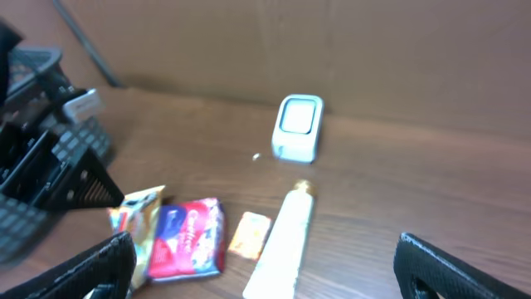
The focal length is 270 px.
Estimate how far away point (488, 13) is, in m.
0.40
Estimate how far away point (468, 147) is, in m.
0.53
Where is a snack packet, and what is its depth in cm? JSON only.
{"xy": [188, 246], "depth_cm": 44.8}
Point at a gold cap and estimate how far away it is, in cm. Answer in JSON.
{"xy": [303, 186], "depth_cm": 50.1}
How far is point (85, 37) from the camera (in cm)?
86.2
